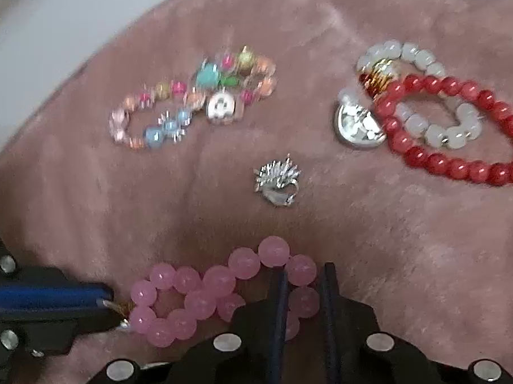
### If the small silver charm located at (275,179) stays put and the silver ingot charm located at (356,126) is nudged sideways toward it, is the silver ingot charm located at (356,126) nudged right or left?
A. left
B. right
A. left

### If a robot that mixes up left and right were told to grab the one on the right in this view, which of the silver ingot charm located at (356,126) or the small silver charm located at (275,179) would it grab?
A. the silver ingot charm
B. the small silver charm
B. the small silver charm

